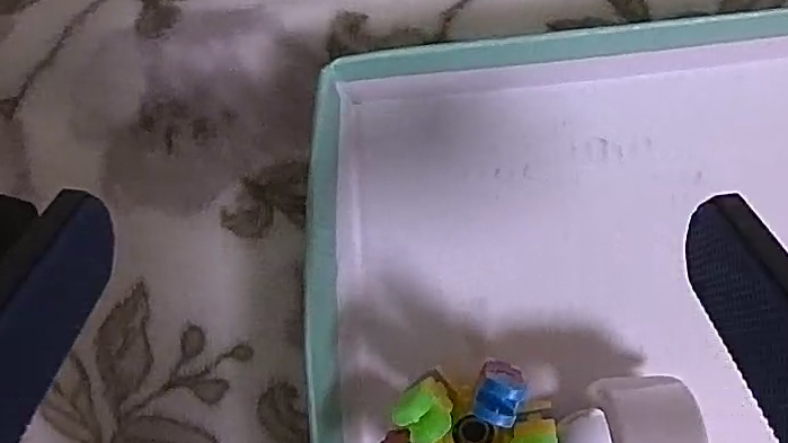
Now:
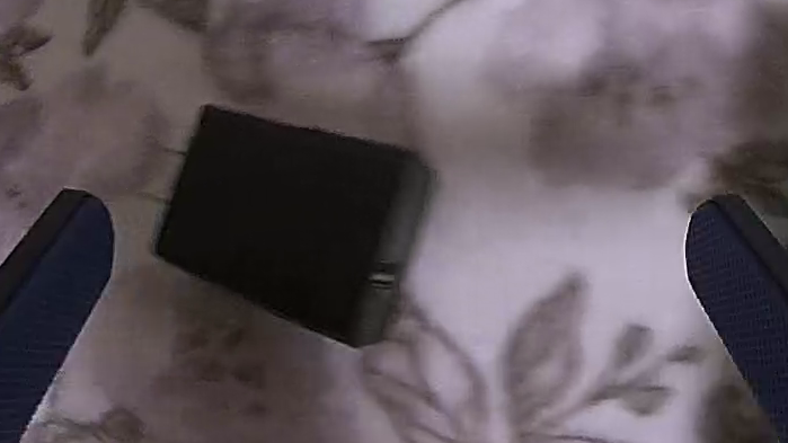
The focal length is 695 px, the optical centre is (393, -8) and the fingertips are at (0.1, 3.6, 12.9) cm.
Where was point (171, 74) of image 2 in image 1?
out of view
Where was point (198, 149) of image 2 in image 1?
out of view
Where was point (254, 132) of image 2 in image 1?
out of view
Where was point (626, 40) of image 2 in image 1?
[169, 82]
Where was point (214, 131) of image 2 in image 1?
out of view
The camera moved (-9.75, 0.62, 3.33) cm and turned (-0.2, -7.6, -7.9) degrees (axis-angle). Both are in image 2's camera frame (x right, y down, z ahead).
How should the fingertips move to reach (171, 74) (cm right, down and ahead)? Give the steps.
Same point in image 1: out of view, so can't triangulate
Depth by eye: about 17.9 cm
Right of the camera: about -5.9 cm
Down from the camera: about 2.2 cm
From the fingertips = (right, down, depth) - fingertips = (-5.9, 2.2, 17.9) - (0.1, 3.6, 12.9) = (-6.0, -1.4, 5.0) cm
Would the fingertips close on that exact spot? no
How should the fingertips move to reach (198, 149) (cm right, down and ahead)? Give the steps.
Same point in image 1: out of view, so can't triangulate
Depth by eye: about 14.4 cm
Right of the camera: about -4.2 cm
Down from the camera: about 3.4 cm
From the fingertips = (right, down, depth) - fingertips = (-4.2, 3.4, 14.4) - (0.1, 3.6, 12.9) = (-4.3, -0.2, 1.5) cm
Would the fingertips close on that exact spot? maybe
